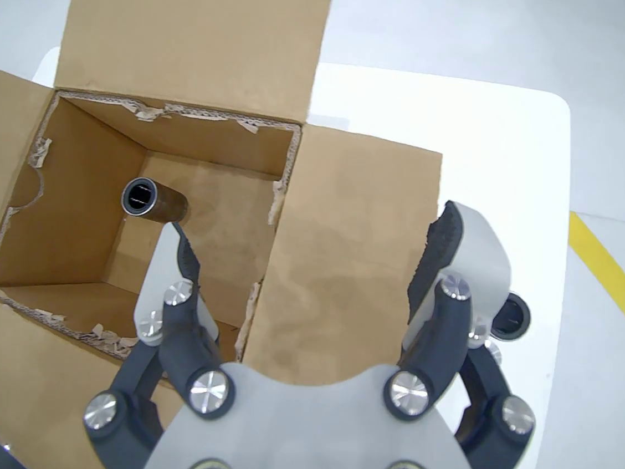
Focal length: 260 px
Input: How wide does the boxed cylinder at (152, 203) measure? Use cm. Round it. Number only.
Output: 5
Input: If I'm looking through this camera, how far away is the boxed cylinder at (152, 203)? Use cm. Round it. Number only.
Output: 32
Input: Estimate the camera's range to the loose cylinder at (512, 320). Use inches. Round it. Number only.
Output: 10
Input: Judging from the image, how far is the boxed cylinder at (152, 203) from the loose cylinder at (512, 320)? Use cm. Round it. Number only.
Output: 44
